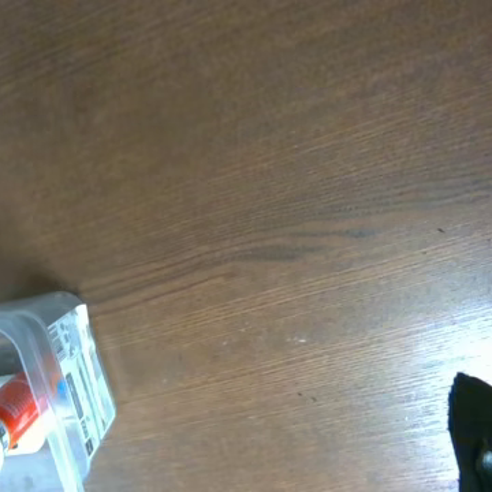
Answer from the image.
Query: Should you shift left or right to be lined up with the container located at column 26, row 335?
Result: left
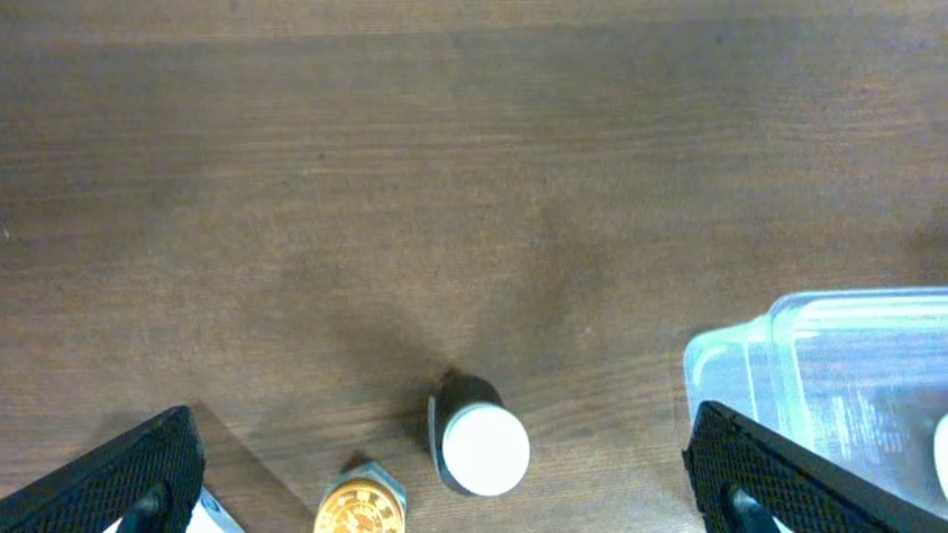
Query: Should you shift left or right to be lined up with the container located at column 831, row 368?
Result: right
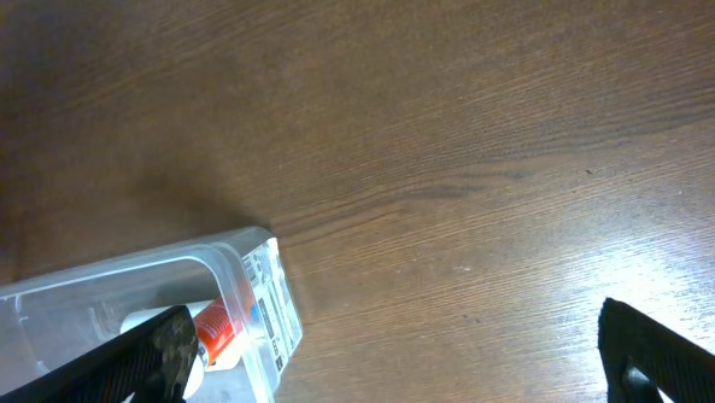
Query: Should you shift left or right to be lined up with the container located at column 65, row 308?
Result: left
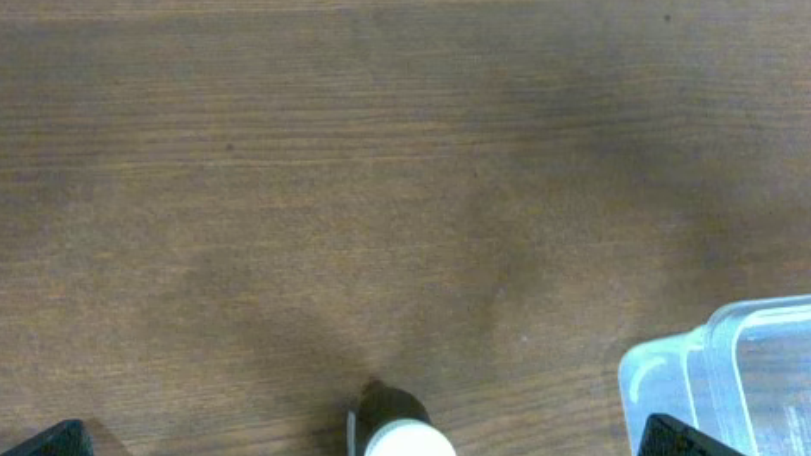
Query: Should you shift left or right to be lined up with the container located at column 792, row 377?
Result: right
